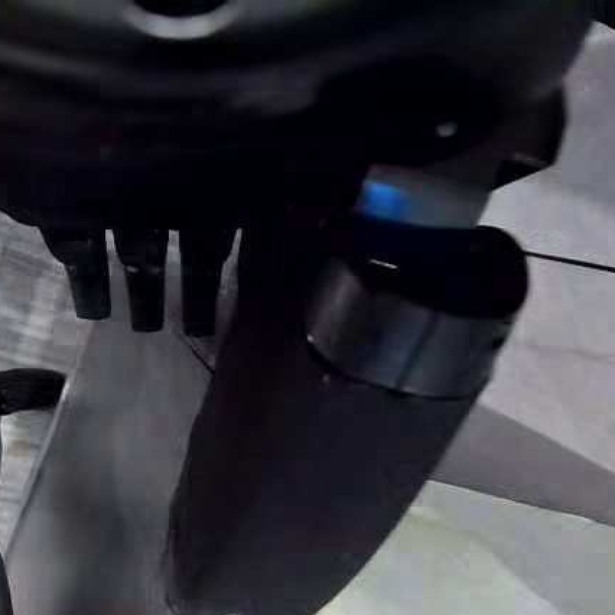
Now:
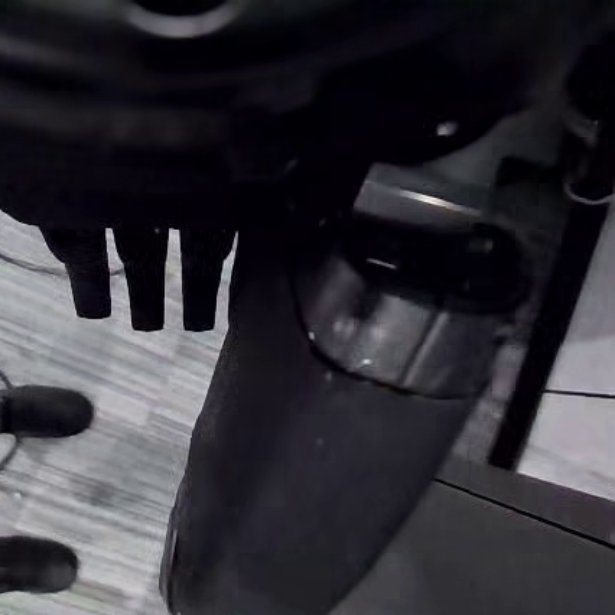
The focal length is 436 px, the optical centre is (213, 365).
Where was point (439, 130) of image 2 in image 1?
on the gripper
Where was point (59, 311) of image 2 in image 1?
out of view
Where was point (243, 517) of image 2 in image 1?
on the gripper
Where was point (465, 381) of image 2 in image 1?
on the gripper
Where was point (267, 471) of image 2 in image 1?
on the gripper
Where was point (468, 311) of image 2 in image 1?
on the gripper
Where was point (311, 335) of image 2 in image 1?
on the gripper
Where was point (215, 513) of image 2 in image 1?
on the gripper
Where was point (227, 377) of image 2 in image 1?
on the gripper
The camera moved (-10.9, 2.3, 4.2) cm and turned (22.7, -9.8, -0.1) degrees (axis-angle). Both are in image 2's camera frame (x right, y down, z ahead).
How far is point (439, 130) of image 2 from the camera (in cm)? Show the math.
Same point in image 1: it moves with the camera, so can't triangulate
Estimated depth ≈ 4.5 cm
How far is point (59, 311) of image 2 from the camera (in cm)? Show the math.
Same point in image 1: out of view, so can't triangulate
Estimated depth ≈ 60.0 cm
